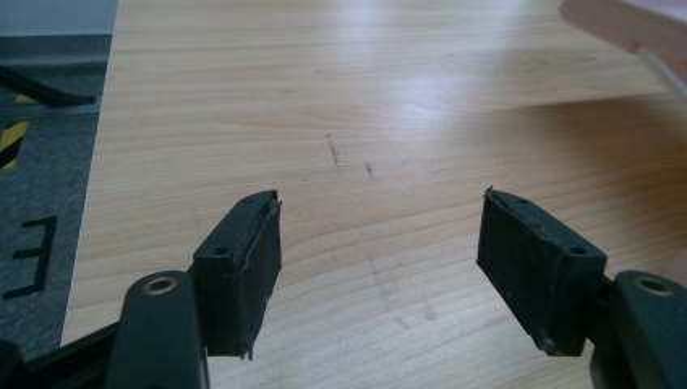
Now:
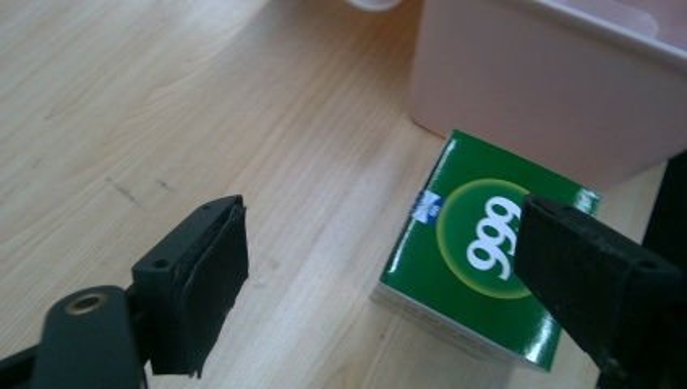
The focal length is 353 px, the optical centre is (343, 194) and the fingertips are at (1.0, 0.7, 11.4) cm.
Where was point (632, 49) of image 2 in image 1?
out of view
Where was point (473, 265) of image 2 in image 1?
out of view
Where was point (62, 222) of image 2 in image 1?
[270, 139]
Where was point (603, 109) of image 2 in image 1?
out of view
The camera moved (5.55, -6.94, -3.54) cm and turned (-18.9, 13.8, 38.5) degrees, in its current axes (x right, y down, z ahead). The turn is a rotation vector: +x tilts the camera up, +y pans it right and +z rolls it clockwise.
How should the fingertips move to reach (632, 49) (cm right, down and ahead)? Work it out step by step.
Same point in image 1: out of view, so can't triangulate
Estimated depth ~ 14.3 cm
Right of the camera ~ 11.8 cm
Down from the camera ~ -6.0 cm
Offset = (right, down, depth) - fingertips = (11.8, -6.0, 14.3) - (1.0, 0.7, 11.4) = (10.8, -6.7, 2.9) cm
Between the fingers? no
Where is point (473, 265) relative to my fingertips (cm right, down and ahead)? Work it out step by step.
Same point in image 1: out of view, so can't triangulate
Estimated depth ~ 15.1 cm
Right of the camera = (x - centre x) * depth / focal length = (473 - 343) * 15.1 / 353 = 5.6 cm
Down from the camera = (y - centre y) * depth / focal length = (265 - 194) * 15.1 / 353 = 3.0 cm
Offset = (right, down, depth) - fingertips = (5.6, 3.0, 15.1) - (1.0, 0.7, 11.4) = (4.6, 2.3, 3.7) cm
Between the fingers? no
